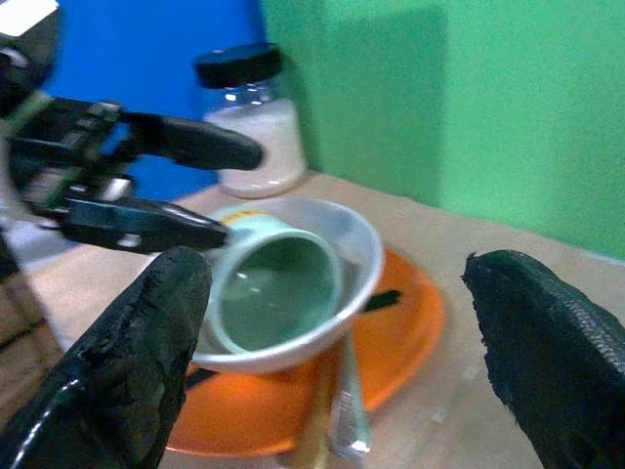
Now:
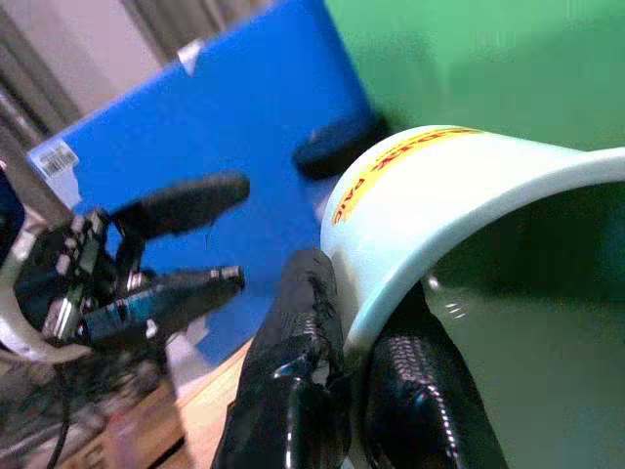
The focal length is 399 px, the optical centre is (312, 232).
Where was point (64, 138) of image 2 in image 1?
out of view
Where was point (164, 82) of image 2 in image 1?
out of view
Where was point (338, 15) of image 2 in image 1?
out of view
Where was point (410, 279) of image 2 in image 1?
moved
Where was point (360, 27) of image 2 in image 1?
out of view
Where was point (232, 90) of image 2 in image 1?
out of view
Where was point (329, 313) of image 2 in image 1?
on the gripper
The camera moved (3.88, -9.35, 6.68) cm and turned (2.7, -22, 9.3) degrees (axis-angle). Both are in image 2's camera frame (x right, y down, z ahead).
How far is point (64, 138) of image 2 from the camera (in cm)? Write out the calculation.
Match in image 1: out of view, so can't triangulate
Estimated depth ~ 39.1 cm
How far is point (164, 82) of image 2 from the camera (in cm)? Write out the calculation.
Match in image 1: out of view, so can't triangulate
Estimated depth ~ 40.5 cm
